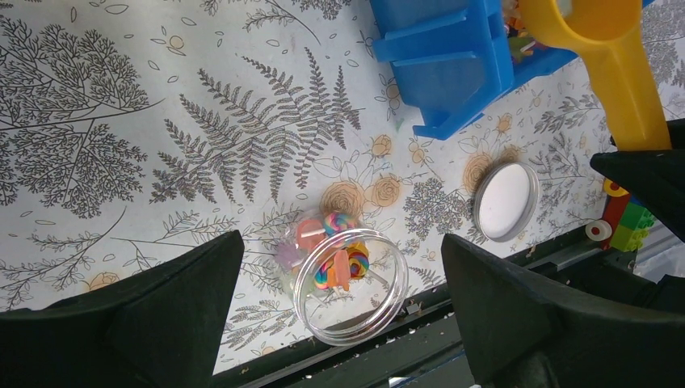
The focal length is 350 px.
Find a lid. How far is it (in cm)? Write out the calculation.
Position in the image: (507, 193)
Endpoints: (488, 237), (524, 164)
Size in pixels = √((524 - 488)² + (237 - 164)²) = 81 px
Physical size ≈ 8.5 cm
Depth = focal length · physical size / size in pixels = 350 · 8.5 / 81 = 36.7 cm
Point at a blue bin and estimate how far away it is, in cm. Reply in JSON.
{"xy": [443, 44], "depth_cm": 18.8}
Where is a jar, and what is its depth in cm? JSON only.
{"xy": [348, 305], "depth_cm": 31.3}
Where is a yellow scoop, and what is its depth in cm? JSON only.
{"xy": [598, 31], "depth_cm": 19.6}
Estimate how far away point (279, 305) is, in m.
0.283
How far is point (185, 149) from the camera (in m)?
0.223
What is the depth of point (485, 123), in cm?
32.7
